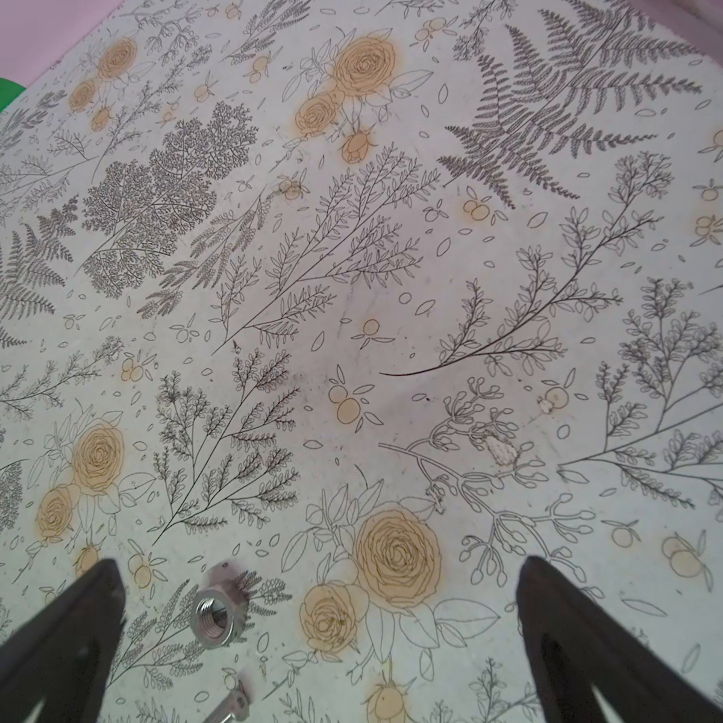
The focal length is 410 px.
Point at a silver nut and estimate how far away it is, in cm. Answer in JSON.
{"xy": [220, 604], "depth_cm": 20.0}
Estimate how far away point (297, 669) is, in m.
0.186
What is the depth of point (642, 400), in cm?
17.0
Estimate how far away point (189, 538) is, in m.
0.217
